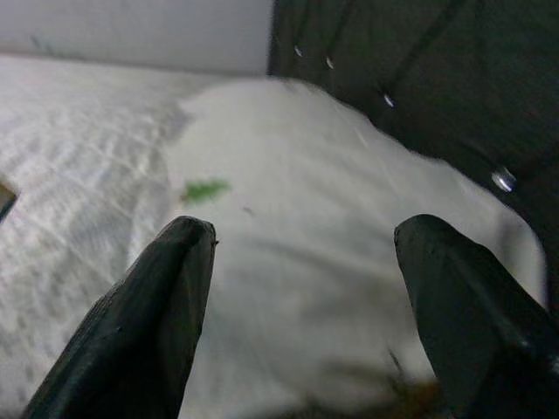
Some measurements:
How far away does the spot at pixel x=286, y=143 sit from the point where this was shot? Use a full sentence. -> In camera coordinates, the spot at pixel x=286, y=143 has a depth of 36.3 centimeters.
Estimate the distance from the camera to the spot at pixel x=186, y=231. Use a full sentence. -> The depth at the spot at pixel x=186, y=231 is 8.4 centimeters.
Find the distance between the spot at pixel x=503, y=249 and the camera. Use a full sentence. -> The image puts the spot at pixel x=503, y=249 at a depth of 29.3 centimeters.
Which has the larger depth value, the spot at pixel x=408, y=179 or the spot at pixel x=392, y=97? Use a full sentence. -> Of the spot at pixel x=408, y=179 and the spot at pixel x=392, y=97, the one with the larger depth is the spot at pixel x=392, y=97.
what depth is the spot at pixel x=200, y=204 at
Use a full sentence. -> From the viewpoint of this photo, the spot at pixel x=200, y=204 is 31.1 centimeters away.
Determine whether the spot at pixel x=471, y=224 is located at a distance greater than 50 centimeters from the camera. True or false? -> false
